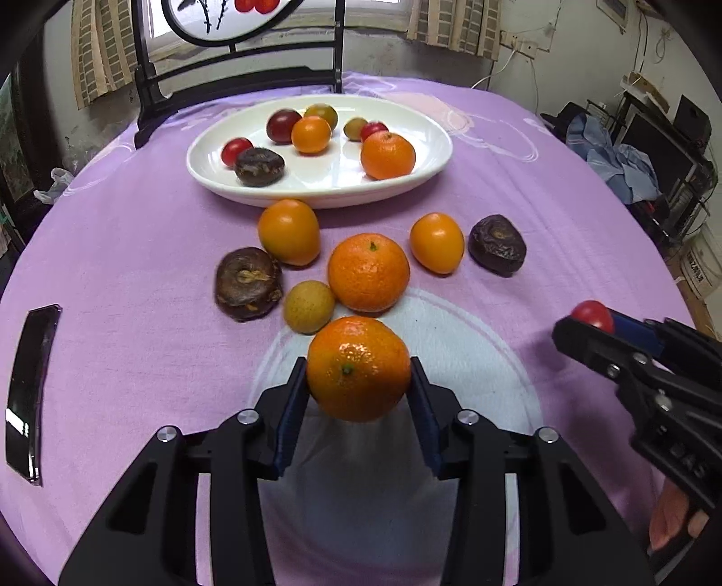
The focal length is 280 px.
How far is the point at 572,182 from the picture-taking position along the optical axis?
0.276 m

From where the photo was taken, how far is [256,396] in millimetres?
126

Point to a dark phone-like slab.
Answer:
(30, 392)

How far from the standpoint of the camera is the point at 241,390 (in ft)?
0.416

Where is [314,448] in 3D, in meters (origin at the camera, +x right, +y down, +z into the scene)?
(-0.019, 0.070, 0.114)

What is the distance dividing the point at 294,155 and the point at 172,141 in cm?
22.0

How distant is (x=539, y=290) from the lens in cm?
17.5

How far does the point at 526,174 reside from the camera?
263mm

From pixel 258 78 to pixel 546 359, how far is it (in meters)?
0.526

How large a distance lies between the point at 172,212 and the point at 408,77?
1.067 meters

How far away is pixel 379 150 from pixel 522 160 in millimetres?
228

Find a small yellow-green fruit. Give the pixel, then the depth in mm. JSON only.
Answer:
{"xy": [309, 307], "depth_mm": 135}

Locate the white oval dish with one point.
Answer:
(433, 158)

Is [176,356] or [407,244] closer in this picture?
[176,356]

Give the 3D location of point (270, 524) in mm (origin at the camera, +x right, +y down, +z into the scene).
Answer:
(-39, 103, 89)

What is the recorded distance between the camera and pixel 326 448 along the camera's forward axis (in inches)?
4.50

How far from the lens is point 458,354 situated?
14.5 centimetres

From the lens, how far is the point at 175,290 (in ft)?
0.512

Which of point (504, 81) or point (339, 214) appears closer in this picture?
point (339, 214)

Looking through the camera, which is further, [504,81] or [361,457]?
[504,81]

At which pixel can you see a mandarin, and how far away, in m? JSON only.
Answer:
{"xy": [359, 368], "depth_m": 0.098}
